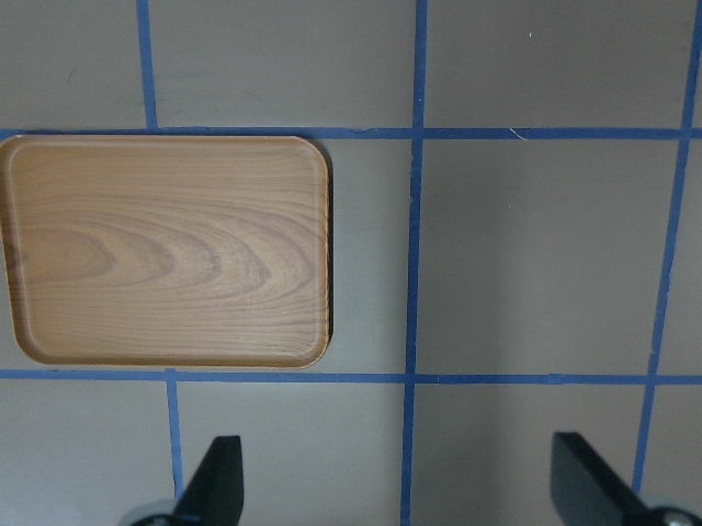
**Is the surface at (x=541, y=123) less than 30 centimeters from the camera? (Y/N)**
N

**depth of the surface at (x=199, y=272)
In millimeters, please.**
Looks like 490 millimeters.

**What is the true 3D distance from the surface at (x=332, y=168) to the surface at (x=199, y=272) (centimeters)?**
It comes to 16.3 centimeters.

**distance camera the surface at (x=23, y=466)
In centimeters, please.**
Maybe 53.9 centimeters.

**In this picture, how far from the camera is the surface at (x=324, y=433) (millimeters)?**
Somewhere near 526 millimeters.

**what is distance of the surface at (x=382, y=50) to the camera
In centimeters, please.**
Roughly 44.7 centimeters from the viewpoint.

